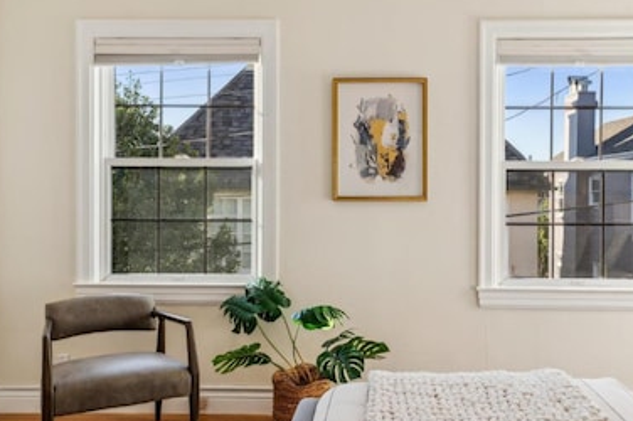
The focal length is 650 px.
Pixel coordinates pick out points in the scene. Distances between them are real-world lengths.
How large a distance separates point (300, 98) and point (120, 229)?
52.2 inches

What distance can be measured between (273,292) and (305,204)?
0.54 metres

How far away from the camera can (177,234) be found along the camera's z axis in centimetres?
393

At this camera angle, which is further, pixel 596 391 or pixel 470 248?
pixel 470 248

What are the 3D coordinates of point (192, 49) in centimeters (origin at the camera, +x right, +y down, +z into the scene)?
(-70, -91, 377)

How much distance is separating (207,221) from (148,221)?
35 centimetres

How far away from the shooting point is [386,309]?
3660mm

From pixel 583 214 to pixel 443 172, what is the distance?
86 centimetres

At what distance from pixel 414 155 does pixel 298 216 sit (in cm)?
75

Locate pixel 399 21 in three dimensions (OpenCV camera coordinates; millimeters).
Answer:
(473, -1070, 3624)

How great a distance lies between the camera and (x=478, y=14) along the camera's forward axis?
3570 millimetres

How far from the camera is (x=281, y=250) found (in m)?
3.73

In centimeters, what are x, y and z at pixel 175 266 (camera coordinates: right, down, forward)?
(-82, 34, 394)

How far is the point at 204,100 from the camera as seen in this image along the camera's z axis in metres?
3.90

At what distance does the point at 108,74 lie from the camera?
155 inches

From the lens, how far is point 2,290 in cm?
392

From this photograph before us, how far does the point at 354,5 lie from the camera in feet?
12.0

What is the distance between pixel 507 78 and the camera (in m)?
3.66

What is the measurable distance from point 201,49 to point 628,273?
2779 millimetres

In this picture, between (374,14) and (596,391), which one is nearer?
(596,391)

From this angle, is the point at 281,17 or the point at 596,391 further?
the point at 281,17
